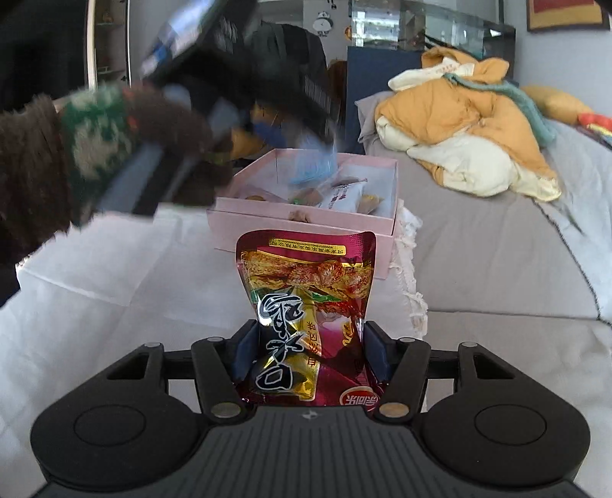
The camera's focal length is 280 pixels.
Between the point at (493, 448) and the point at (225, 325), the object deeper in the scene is the point at (225, 325).
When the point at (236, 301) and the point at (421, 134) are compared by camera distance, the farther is the point at (421, 134).
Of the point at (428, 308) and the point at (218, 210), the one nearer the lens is the point at (218, 210).
